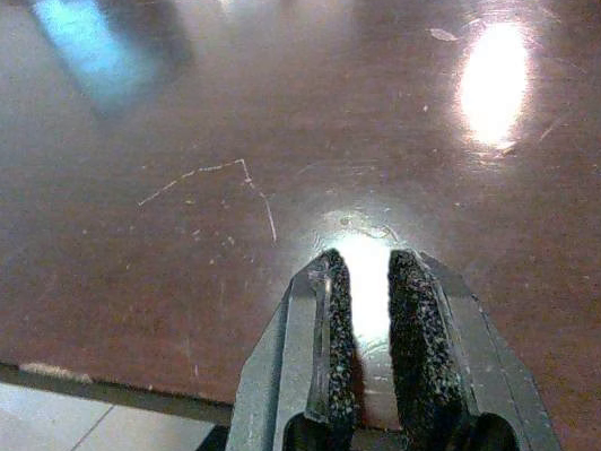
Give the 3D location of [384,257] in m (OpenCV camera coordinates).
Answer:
(0.023, 0.009, 0.124)

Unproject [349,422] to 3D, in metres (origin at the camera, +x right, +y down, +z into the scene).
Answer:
(0.007, 0.029, 0.069)

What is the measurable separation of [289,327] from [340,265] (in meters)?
0.021

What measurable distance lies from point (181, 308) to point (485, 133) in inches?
4.45

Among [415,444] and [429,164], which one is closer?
[415,444]

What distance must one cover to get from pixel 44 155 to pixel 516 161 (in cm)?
18.2

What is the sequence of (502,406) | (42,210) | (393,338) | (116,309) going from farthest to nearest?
(42,210) > (116,309) > (393,338) > (502,406)

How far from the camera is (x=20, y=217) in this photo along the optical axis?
0.172m

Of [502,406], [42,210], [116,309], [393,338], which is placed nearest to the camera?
[502,406]

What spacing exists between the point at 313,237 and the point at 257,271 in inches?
0.78

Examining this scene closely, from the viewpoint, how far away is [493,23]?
214mm

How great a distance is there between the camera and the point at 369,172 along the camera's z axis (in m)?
0.148

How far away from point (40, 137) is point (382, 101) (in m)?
0.149

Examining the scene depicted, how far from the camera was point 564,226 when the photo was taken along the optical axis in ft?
0.404

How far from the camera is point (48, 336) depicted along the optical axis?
13.1cm

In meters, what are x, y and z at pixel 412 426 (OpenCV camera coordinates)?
(0.019, 0.035, 0.079)

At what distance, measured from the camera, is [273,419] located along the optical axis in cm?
6.7

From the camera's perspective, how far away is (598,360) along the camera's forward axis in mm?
100

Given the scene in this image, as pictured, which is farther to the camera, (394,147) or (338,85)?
(338,85)

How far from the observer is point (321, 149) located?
0.168 metres

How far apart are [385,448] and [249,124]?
133 mm

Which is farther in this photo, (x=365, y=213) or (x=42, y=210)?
(x=42, y=210)

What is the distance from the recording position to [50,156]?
0.637 ft
